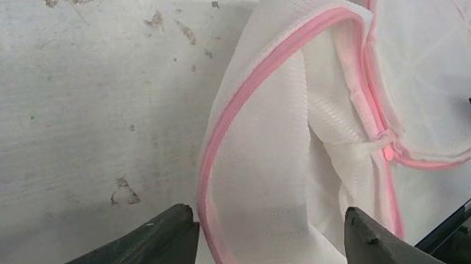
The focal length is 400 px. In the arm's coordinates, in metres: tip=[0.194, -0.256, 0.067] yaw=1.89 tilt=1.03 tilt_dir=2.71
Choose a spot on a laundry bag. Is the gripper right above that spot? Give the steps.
Laundry bag: at (296, 144)
Going straight down, the gripper lands at: (258, 210)
Gap right in the picture ≈ 0.014 m
Gap up in the picture ≈ 0.025 m
Picture right, in the arm's axes = (cos(yaw), sin(yaw)) = (cos(1.89), sin(1.89)) = (-0.314, 0.949)
Picture up, in the arm's axes = (-sin(yaw), cos(yaw)) = (-0.949, -0.314)
Move = gap right · picture right + gap up · picture up = 0.014 · (-0.314, 0.949) + 0.025 · (-0.949, -0.314) = (-0.028, 0.005) m
New position = tip + move = (0.194, -0.256) + (-0.028, 0.005) = (0.166, -0.251) m
Distance to move = √((-0.028)² + 0.005²) = 0.028 m
Lined up (within 0.02 m)? 0.028 ≥ 0.02, so no
